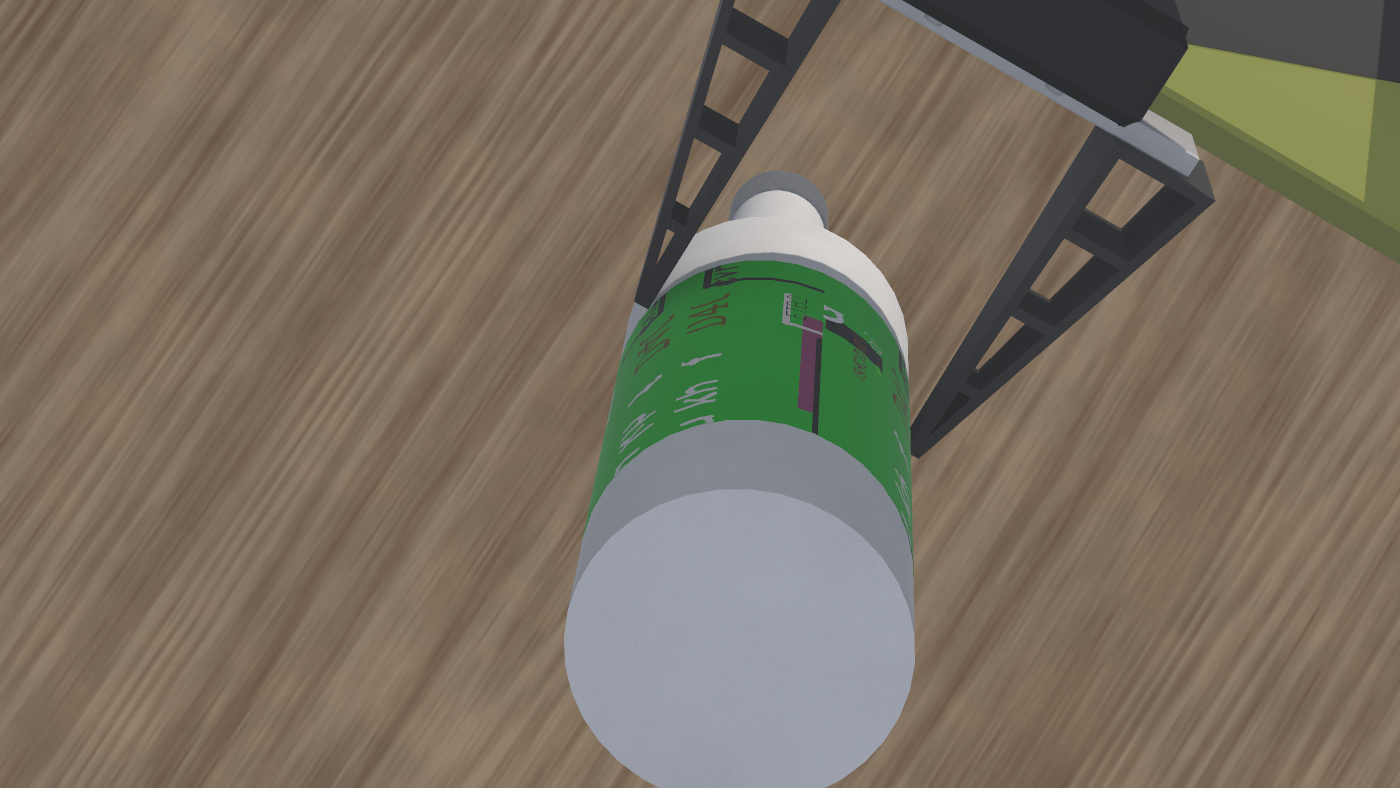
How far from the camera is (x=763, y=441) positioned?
0.720m

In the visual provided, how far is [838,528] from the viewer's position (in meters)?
0.696

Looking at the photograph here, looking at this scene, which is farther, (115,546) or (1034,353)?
(115,546)

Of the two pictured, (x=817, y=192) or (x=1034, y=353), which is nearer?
(x=1034, y=353)

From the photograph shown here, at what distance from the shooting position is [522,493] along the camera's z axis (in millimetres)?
1730

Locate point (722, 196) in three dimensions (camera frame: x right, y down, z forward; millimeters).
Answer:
(12, -107, 1771)

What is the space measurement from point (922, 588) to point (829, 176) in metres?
0.232

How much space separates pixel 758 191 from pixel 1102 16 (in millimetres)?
207

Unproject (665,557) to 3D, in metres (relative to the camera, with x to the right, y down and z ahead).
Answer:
(-0.007, 0.035, 0.700)

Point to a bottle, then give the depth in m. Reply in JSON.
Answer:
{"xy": [752, 512], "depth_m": 0.695}

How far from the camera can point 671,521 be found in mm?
697

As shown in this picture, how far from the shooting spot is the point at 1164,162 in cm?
80.9

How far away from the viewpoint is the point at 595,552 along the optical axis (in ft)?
2.304

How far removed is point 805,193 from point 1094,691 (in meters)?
0.785

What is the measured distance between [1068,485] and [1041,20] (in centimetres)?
96.8

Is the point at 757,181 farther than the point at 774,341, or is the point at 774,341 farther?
the point at 757,181

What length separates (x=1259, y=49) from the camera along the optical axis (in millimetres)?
1090

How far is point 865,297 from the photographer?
838 millimetres
